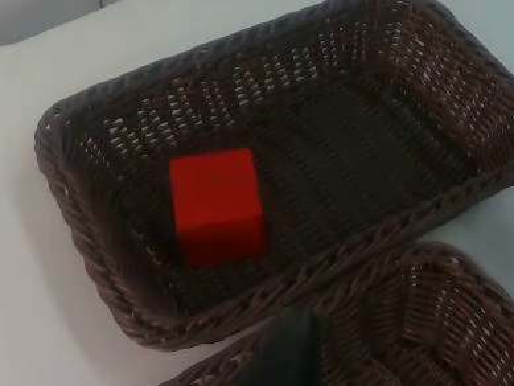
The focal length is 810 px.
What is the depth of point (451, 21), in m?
0.576
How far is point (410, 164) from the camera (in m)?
0.560
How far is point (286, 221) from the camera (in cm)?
52.6
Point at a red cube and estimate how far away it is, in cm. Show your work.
Position in the image: (220, 222)
Edge pixels: (208, 153), (225, 263)
Size in pixels = √((225 - 208)² + (263 - 153)²) = 111 px
True size ≈ 6.8 cm
Depth = focal length · true size / size in pixels = 810 · 6.8 / 111 = 49.6 cm
